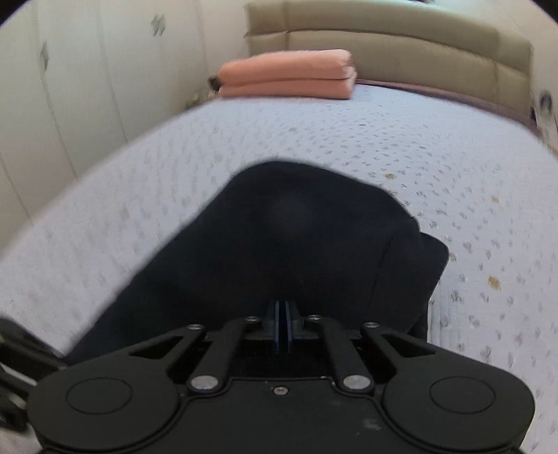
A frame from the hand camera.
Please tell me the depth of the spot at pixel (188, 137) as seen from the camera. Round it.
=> 66cm
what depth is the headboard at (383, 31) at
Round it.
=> 105cm
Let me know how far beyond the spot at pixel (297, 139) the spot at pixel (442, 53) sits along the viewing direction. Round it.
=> 42cm
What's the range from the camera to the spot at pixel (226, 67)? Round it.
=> 99cm
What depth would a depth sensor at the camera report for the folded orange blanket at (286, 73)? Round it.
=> 93cm
